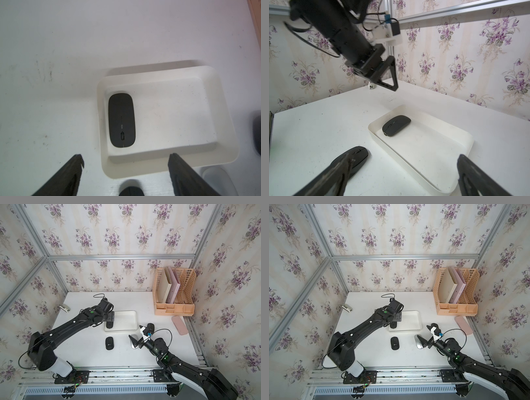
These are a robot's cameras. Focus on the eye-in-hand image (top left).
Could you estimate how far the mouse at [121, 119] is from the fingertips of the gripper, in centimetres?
Straight-line range from the fingertips to the mouse at [121, 119]: 14.0 cm.

